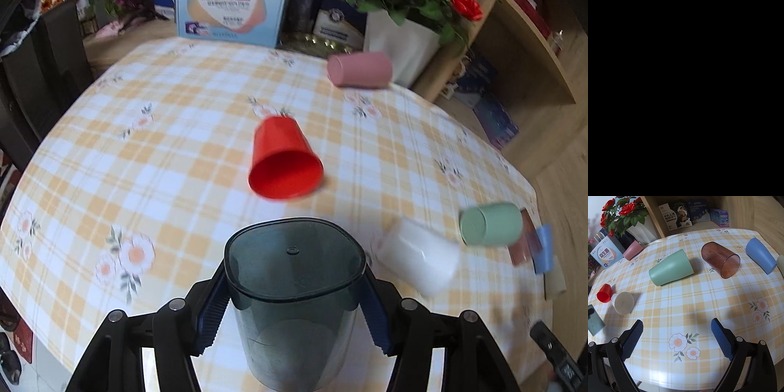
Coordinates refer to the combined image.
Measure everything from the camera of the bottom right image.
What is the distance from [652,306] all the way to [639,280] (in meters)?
0.133

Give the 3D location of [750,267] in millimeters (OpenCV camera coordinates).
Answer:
(199, -80, 227)

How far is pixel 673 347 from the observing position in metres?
0.168

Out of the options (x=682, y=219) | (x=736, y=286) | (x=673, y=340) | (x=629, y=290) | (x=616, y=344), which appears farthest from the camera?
(x=682, y=219)

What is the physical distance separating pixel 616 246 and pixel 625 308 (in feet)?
1.814

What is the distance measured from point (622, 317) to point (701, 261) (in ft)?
1.004

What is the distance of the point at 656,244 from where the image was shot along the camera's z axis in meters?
0.403

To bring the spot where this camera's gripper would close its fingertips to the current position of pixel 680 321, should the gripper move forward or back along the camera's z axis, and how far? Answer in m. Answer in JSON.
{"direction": "forward", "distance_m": 0.068}

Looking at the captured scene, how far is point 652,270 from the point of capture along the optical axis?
225 millimetres

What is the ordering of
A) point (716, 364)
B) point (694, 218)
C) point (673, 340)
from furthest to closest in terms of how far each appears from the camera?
point (694, 218) > point (673, 340) > point (716, 364)

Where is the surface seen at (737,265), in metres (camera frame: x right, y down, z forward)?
(0.135, -0.074, 0.208)

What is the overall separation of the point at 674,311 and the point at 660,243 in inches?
14.25

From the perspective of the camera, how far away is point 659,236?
0.441m

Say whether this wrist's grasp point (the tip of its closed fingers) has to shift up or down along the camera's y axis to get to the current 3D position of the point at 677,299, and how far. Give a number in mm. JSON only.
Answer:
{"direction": "up", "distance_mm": 27}

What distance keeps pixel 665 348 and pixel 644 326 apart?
76mm

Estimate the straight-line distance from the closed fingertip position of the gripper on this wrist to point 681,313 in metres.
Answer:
0.076

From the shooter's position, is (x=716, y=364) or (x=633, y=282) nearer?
(x=716, y=364)

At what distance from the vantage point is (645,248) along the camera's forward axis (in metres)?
0.419

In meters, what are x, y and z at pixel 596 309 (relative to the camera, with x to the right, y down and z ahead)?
(-0.434, 0.075, 0.292)

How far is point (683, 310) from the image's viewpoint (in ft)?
0.679

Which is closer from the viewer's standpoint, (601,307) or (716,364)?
(716,364)

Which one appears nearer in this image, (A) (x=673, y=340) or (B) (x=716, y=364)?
(B) (x=716, y=364)

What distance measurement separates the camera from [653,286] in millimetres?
265

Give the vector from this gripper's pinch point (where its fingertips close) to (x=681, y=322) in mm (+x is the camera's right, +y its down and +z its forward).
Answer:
(3, 21, 66)

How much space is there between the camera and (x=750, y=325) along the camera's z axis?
154 millimetres

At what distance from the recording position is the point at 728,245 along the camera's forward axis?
298 mm

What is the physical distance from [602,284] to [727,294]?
2.088ft
